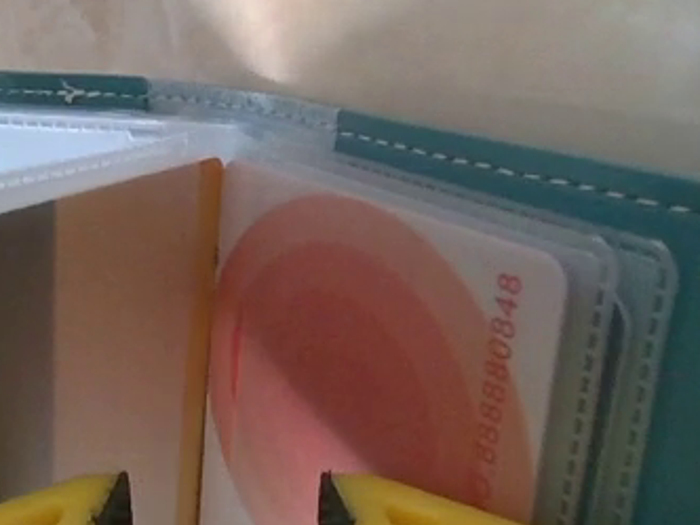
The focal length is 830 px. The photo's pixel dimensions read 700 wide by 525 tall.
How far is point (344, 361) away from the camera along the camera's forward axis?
3.71 inches

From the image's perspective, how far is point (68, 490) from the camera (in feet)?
0.271

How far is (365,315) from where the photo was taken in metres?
0.091

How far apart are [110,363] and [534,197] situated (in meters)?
0.052

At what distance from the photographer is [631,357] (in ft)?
0.256

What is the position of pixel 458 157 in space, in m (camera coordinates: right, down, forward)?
(0.012, -0.012, 0.095)

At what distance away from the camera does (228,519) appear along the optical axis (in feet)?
0.375

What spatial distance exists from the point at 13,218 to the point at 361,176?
0.039 meters

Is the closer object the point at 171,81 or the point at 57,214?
the point at 57,214

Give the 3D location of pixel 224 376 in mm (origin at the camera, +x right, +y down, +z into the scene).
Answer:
(-17, 15, 111)

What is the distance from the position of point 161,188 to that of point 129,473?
1.46 inches

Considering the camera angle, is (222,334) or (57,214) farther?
(222,334)

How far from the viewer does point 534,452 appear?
81 millimetres

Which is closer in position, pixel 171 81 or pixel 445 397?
pixel 445 397

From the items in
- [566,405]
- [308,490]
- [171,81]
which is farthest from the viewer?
[171,81]

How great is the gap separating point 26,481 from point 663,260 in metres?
0.070

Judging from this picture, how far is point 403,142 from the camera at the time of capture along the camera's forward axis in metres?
0.102

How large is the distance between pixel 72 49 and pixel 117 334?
92 millimetres

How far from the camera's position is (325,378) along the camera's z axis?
97mm

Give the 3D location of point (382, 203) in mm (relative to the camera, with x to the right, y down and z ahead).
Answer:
(3, -6, 87)

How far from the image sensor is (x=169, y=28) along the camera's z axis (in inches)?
5.47

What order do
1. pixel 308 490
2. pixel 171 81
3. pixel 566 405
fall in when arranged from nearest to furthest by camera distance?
pixel 566 405 < pixel 308 490 < pixel 171 81
